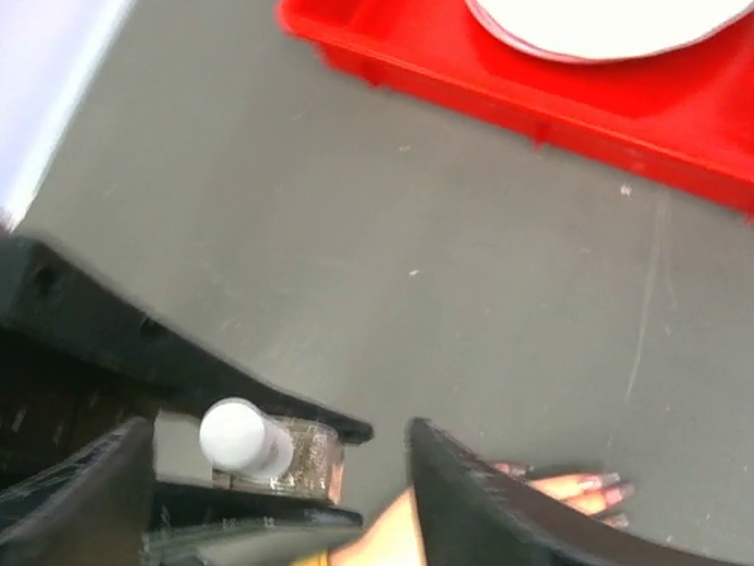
To place the red tray at column 685, row 119 at the white cylindrical cap at column 241, row 441, which direction across the image would it travel, left or right?
a. right b. left
b.
The white cylindrical cap at column 241, row 441 is fixed in place. Closer to the camera or farther from it: which way does the red tray at column 685, row 119 have to go to reach it?
a. farther b. closer
b.
The gripper won't move. Which way, right or left in this image, does the white plate at column 562, row 21 have to travel to get in line with it?
a. right b. left
b.
Taking the white plate at column 562, row 21 as the reference, is the white cylindrical cap at column 241, row 441 farther or closer from the camera's point of view?
a. farther b. closer
b.
In the image, going from the red tray at column 685, row 119 to the white plate at column 562, row 21, is the direction up or down?
a. up b. down
a.
